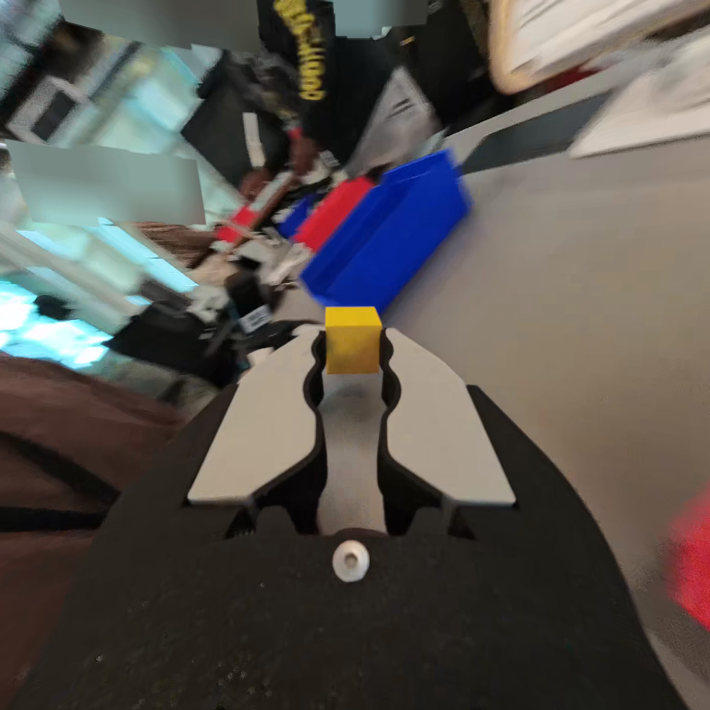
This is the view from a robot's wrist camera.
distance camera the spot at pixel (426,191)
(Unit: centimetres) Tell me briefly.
The spot at pixel (426,191) sits 45.1 cm from the camera.
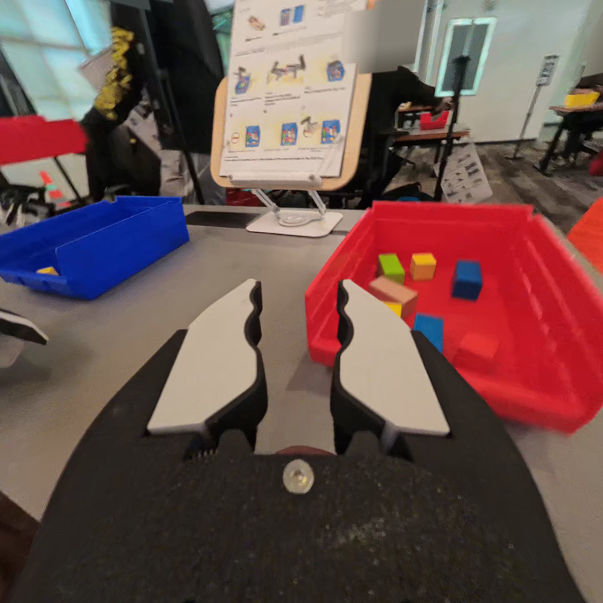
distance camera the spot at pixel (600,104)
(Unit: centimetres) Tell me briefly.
The spot at pixel (600,104) sits 264.5 cm from the camera.
